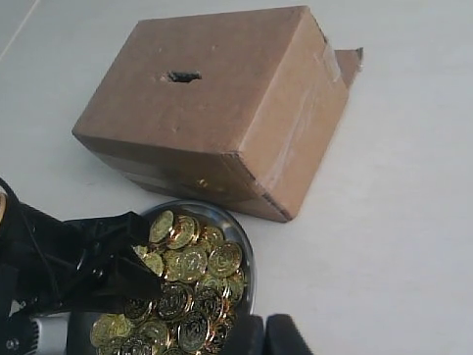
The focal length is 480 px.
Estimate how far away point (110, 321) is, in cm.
44.6
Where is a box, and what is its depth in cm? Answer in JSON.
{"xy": [214, 108], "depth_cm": 35.8}
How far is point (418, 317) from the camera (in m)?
0.33
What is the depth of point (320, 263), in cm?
38.1
